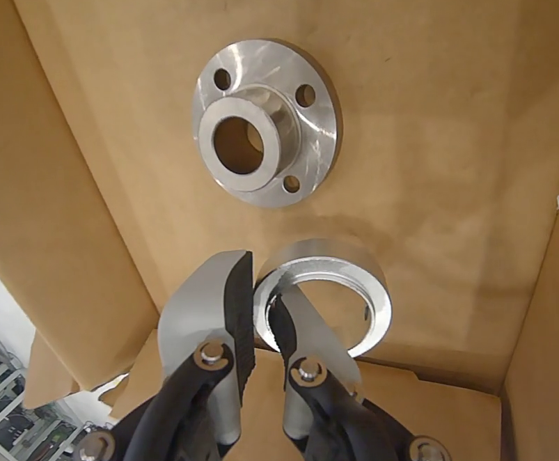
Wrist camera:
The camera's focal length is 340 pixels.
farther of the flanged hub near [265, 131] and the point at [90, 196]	point at [90, 196]
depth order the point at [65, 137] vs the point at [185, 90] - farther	point at [65, 137]
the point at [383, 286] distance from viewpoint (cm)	10.8
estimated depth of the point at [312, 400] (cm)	7.8
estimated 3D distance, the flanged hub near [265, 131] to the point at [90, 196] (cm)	12.8
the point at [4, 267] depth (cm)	15.5
